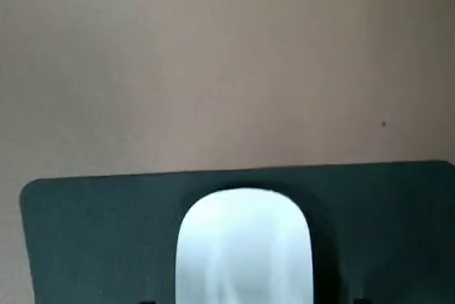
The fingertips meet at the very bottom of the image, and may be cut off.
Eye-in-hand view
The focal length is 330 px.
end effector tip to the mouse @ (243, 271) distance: 2.5 cm
